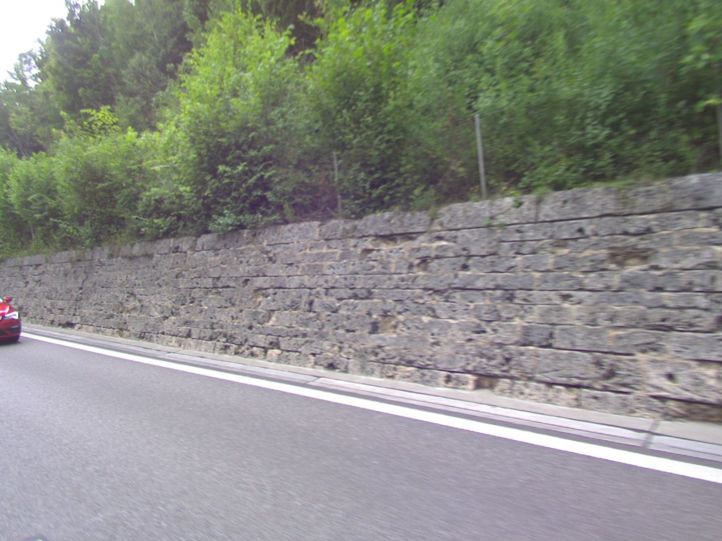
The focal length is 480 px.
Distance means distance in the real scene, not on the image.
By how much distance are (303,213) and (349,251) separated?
1.68 m

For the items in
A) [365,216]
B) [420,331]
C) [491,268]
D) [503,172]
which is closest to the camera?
[491,268]

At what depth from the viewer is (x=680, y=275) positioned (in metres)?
4.89

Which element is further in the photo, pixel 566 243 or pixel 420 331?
pixel 420 331

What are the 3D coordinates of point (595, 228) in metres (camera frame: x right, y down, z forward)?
(2.58, -0.45, 5.50)

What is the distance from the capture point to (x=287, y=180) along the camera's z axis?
28.8 feet

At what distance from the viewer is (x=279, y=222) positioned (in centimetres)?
879

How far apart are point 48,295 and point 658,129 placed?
53.7 ft

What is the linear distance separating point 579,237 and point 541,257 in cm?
44

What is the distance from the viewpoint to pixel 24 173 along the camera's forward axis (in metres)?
15.8

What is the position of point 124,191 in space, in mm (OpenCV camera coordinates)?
(-6013, -1944, 11817)

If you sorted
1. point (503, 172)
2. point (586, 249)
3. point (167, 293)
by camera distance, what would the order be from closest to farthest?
1. point (586, 249)
2. point (503, 172)
3. point (167, 293)

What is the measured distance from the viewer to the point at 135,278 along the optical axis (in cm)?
1145

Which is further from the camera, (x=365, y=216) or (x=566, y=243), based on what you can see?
(x=365, y=216)

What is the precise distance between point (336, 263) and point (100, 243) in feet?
34.7

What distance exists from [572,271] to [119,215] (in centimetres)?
1063

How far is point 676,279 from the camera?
494 centimetres

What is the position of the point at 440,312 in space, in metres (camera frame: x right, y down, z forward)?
(1.03, 0.53, 6.35)

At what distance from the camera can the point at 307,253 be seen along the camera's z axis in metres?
8.07

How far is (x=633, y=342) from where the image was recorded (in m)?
5.02

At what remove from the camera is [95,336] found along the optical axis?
11.9 meters

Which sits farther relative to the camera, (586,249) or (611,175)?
(611,175)

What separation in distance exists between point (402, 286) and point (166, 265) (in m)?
6.41
